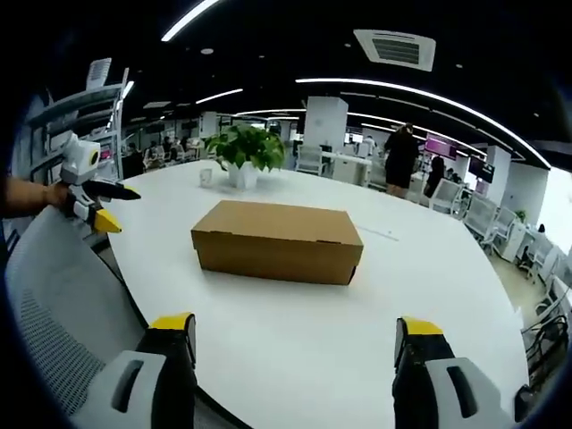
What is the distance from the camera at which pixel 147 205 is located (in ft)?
1.992

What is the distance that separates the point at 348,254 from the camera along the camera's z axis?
303 mm

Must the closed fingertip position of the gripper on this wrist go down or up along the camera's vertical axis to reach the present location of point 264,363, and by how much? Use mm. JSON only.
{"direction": "down", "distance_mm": 112}

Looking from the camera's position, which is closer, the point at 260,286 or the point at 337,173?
the point at 260,286

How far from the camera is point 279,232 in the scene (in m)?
0.311

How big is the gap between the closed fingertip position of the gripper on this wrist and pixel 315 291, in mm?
202

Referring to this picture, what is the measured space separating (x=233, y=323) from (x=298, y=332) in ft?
0.311

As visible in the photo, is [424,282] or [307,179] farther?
[307,179]

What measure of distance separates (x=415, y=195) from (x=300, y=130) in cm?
425.2

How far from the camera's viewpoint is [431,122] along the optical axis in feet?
13.289

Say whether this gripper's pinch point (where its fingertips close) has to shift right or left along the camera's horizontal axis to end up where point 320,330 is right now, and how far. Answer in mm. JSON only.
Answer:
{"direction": "right", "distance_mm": 27}

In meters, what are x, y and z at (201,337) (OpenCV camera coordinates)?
(-0.129, 0.150, 0.210)

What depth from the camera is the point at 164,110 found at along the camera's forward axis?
4.130 m

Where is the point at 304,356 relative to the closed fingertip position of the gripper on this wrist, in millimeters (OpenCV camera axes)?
(2, 110, 80)

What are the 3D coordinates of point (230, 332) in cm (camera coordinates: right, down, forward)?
(-9.1, 14.4, 22.9)

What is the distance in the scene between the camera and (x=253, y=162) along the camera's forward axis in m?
0.732

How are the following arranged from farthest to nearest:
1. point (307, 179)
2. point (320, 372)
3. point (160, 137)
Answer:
point (160, 137), point (307, 179), point (320, 372)

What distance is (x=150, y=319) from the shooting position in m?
0.209

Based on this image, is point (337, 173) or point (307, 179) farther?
point (337, 173)

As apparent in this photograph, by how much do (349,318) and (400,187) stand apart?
286.0 cm

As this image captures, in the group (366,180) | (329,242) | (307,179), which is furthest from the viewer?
(366,180)

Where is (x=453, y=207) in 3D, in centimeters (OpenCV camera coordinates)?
(234.5, -33.0, 204.2)

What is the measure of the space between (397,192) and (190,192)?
9.166ft

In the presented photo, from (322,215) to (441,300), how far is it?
32.9 centimetres

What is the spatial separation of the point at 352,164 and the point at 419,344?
3290 mm

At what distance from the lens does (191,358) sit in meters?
0.063

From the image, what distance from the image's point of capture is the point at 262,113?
17.199 ft
